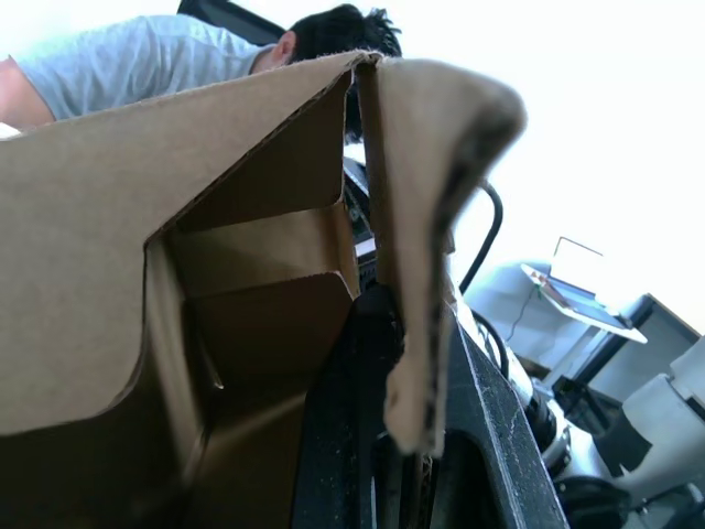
Depth reading at the surface at column 152, row 66? In mm, please. Answer in a sentence.
Answer: The surface at column 152, row 66 lies at roughly 787 mm from the camera.
distance from camera to the surface at column 457, row 397? In mm, please. Answer in a sentence.
Answer: Measured from the camera, the surface at column 457, row 397 is 66 mm away.
Is the surface at column 546, row 436 nearer the camera than the surface at column 114, row 35, or is it the reverse? Answer in a sentence.
Answer: Measured from the camera, the closer of the surface at column 546, row 436 and the surface at column 114, row 35 is the surface at column 546, row 436.
